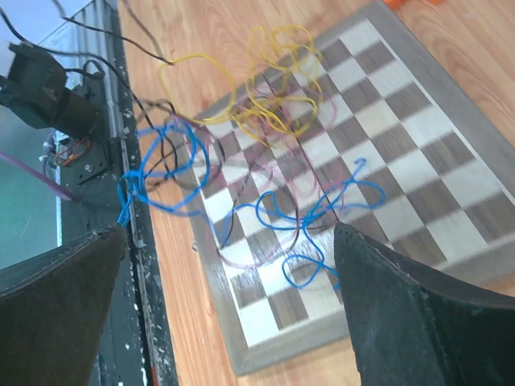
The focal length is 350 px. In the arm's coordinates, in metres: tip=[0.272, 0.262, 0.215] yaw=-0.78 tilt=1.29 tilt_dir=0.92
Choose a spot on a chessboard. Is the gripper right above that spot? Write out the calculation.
Chessboard: pixel (461, 217)
Spot straight below the gripper: (317, 281)
Offset right in the image ≈ 0.117 m
Offset up in the image ≈ 0.041 m
Image right, in the arm's axes = (cos(yaw), sin(yaw)) = (cos(-0.78), sin(-0.78)) = (0.711, -0.703)
Image up, in the arm's axes = (-sin(yaw), cos(yaw)) = (0.703, 0.711)
Move = offset right · image right + offset up · image up = 0.117 · (0.711, -0.703) + 0.041 · (0.703, 0.711) = (0.112, -0.053) m
New position = tip + move = (0.272, 0.262) + (0.112, -0.053) = (0.384, 0.209) m
Distance to move = √(0.112² + (-0.053)²) = 0.124 m
Lined up (within 0.02 m)? 0.124 ≥ 0.02, so no
